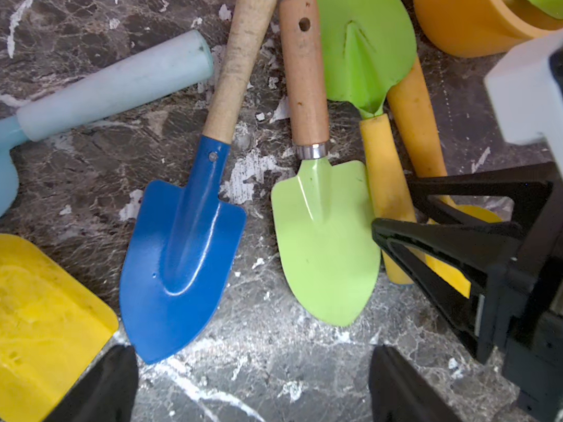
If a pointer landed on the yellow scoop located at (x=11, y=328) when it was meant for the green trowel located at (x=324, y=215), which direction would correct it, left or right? Right
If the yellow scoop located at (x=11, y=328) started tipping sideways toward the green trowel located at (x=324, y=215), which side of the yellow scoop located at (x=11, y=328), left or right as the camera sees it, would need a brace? Right
